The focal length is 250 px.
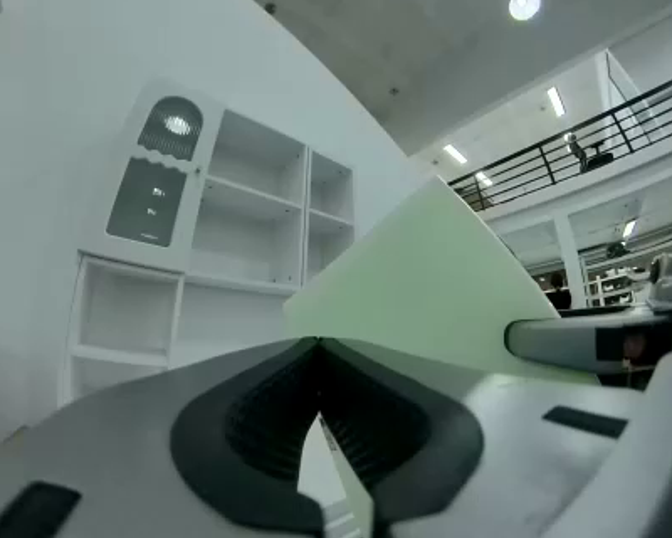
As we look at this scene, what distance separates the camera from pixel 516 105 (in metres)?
4.000

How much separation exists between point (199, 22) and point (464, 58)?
565.5 centimetres

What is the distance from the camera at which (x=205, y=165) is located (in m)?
0.719

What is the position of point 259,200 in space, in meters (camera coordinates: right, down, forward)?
(-0.291, -0.253, 0.908)

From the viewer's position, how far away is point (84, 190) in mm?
646

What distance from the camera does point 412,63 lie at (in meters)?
4.283

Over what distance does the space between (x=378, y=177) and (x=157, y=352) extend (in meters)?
1.764

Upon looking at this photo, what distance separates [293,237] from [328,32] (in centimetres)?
504.9

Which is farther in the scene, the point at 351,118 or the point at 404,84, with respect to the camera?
the point at 404,84

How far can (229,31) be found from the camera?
113.0 cm

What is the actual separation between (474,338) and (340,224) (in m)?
1.001

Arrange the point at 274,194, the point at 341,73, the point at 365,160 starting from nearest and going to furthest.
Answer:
the point at 274,194 < the point at 365,160 < the point at 341,73

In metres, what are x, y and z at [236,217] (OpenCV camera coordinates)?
(-0.433, -0.212, 1.030)

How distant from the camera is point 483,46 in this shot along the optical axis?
3.629 meters

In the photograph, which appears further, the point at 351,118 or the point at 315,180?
the point at 351,118

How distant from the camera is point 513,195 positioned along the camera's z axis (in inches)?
185.22

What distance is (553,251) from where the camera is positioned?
173.03 inches

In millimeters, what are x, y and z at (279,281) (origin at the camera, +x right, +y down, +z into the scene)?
(-229, 55, 1033)

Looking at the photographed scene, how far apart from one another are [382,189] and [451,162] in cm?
486.0

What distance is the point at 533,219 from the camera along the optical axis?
4.038m

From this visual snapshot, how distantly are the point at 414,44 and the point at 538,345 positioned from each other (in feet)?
19.941

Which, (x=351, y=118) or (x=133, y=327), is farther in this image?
(x=351, y=118)

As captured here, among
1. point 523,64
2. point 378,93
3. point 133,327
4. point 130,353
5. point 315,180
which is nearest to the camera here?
point 130,353
